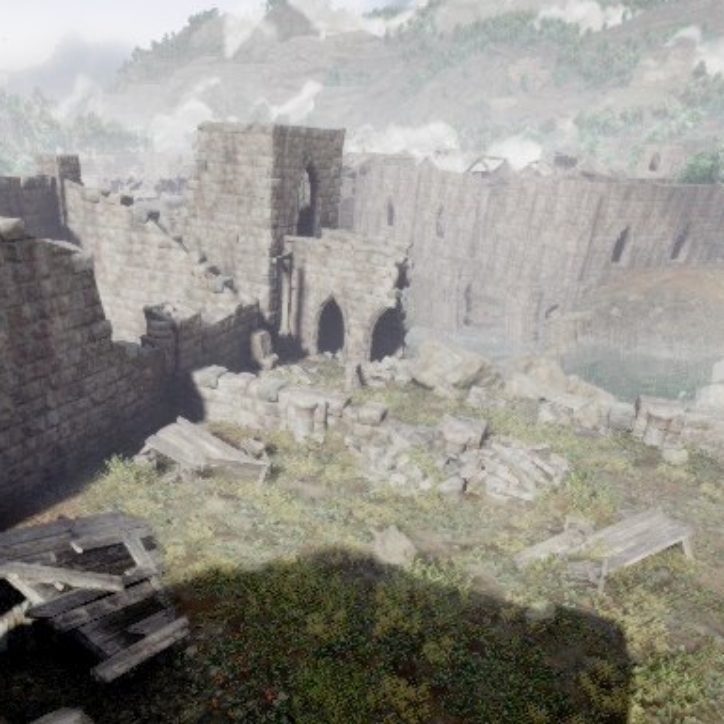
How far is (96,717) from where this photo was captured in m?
8.21

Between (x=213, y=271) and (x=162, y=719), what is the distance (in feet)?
63.3

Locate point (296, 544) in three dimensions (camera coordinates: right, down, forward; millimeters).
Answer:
(-1502, 4156, 13136)

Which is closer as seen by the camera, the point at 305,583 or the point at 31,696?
the point at 31,696

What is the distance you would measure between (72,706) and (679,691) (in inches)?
381

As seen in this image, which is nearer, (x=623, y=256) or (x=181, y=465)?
(x=181, y=465)

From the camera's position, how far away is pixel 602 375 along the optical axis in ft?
124

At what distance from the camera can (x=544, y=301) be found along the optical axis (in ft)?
158

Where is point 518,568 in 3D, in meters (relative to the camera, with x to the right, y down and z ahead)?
(3.27, 4.41, 12.64)

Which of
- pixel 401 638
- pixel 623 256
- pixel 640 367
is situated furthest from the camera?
pixel 623 256

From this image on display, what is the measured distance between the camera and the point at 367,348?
28453mm

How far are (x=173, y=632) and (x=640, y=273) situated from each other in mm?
49366

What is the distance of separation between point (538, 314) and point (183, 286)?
3108 cm

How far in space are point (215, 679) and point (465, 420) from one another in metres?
11.0

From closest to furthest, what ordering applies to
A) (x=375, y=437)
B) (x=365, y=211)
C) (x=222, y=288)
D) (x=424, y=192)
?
(x=375, y=437), (x=222, y=288), (x=424, y=192), (x=365, y=211)

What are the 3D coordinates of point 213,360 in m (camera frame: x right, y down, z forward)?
(-5.62, -0.01, 22.36)

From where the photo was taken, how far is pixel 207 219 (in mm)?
29632

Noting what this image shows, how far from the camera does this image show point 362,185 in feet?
230

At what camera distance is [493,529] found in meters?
14.1

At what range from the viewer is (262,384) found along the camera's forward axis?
19.2 m

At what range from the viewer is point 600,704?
9.09 meters

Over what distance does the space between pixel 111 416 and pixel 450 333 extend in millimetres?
33346

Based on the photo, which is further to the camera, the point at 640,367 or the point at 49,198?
the point at 640,367
